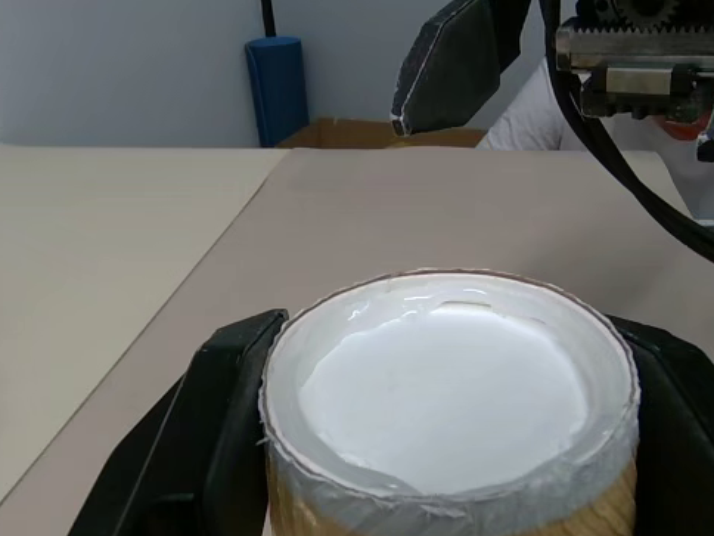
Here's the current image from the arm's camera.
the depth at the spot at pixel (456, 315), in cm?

9.0 cm

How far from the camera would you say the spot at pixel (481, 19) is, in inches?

6.0 in

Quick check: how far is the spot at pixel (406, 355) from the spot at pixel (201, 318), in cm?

33.9 cm

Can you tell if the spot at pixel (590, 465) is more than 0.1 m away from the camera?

no

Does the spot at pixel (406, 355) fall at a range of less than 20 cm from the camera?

yes

